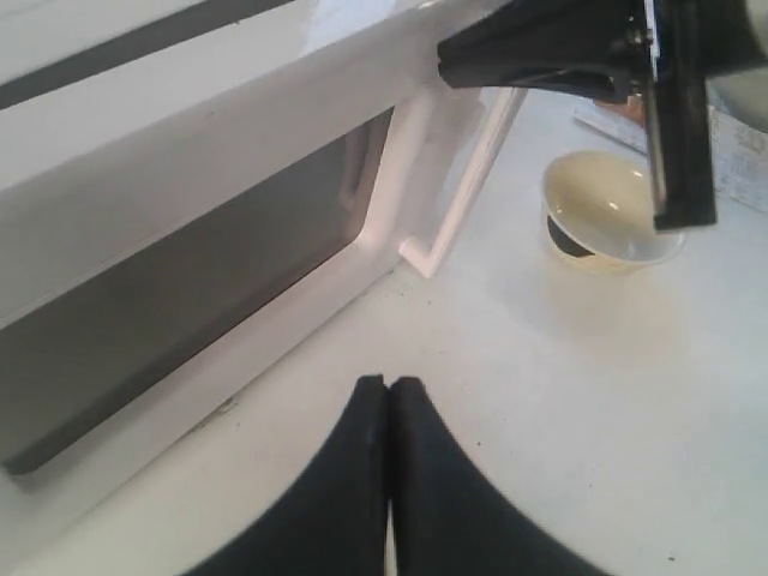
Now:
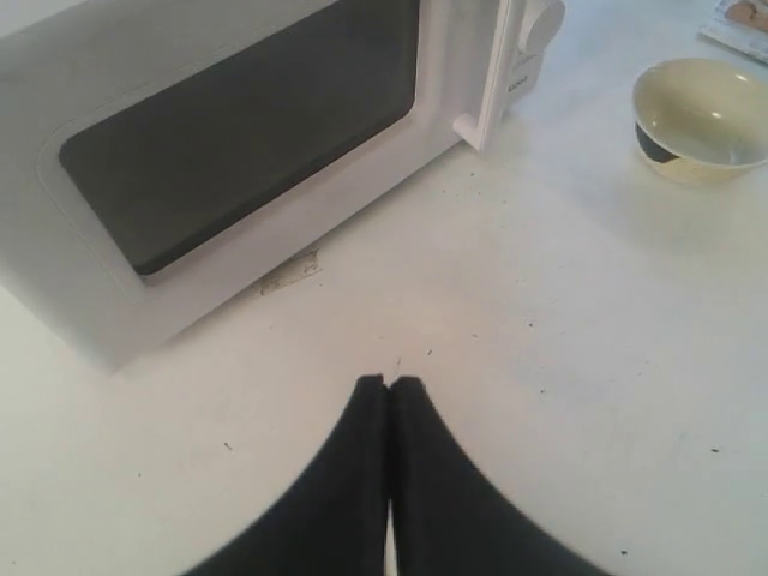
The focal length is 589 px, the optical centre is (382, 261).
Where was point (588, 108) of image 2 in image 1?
[491, 195]
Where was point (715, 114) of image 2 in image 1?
[612, 204]
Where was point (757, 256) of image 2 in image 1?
[669, 345]
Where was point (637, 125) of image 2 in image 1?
[549, 218]
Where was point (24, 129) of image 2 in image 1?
out of view
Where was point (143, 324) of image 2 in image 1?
[18, 534]
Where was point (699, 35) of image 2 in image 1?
[575, 120]
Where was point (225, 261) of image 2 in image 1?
[127, 427]
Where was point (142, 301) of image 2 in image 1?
[19, 510]
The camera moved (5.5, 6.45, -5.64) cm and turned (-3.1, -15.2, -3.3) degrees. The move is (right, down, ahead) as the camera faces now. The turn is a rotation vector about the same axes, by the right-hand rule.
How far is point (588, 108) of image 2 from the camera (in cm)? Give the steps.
Match in image 1: (491, 195)
Lens distortion: small
With the camera's turn undone = (491, 195) rotated by (3.1, 15.2, 3.3) degrees = (672, 167)
Shift in x = 672 - 588 = 84 px
Pixels from centre = 672 - 382 = 290 px
Depth = (focal length · move right - pixels from centre · move ahead) / shift = (589 · 5.5 - 290 · (-5.64)) / 84 = (3239.5 - (-1635.6)) / 84 = 4875.1 / 84 = 58.0 cm
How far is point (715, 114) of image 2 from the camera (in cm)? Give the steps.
Match in image 1: (612, 204)
Lens distortion: small
With the camera's turn undone = (612, 204) rotated by (3.1, 15.2, 3.3) degrees = (825, 180)
Shift in x = 825 - 715 = 110 px
Pixels from centre = 825 - 382 = 443 px
Depth = (focal length · move right - pixels from centre · move ahead) / shift = (589 · 5.5 - 443 · (-5.64)) / 110 = (3239.5 - (-2498.52)) / 110 = 5738.02 / 110 = 52.2 cm
